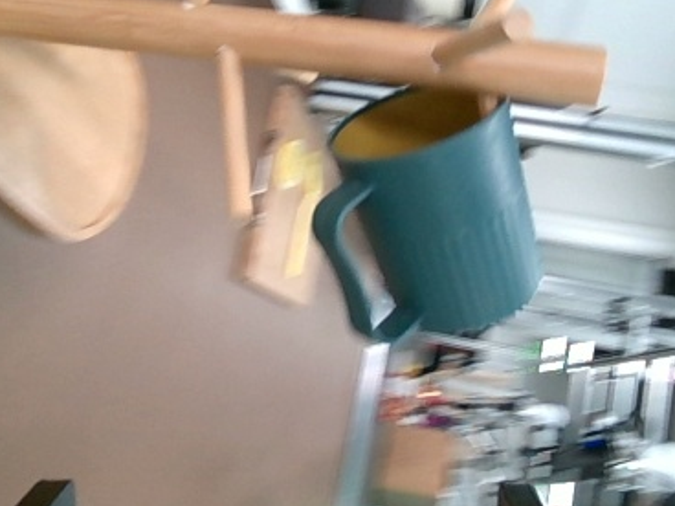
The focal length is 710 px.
<question>Which of the bamboo rack @ x=17, y=74 and point x=342, y=369 is at the greater distance from the camera?</question>
<answer>Point x=342, y=369</answer>
<question>What's the spatial distance between the bamboo rack @ x=17, y=74 and the dark teal cup @ x=450, y=222, in millimeters?</question>
<answer>~236 millimetres</answer>
<question>How far off is point x=265, y=473 from whoever took this picture, in millimeters?</question>
<answer>~1115 millimetres</answer>
